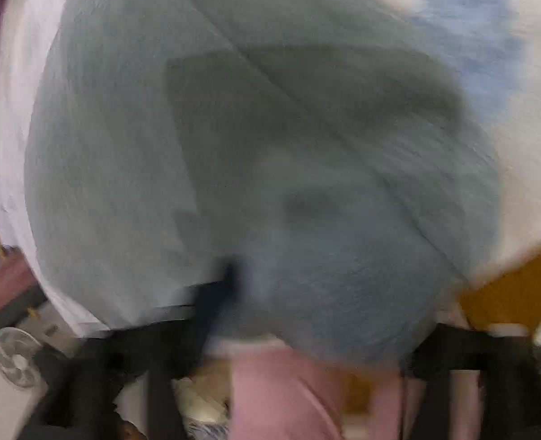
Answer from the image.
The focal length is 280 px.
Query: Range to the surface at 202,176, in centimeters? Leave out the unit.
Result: 12
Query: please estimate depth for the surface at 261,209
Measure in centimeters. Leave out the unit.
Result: 11
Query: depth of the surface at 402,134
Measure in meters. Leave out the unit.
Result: 0.08
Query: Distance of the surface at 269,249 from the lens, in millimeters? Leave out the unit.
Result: 122
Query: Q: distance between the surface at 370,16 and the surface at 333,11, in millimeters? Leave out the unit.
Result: 13
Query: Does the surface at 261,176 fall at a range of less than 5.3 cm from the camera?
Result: nope
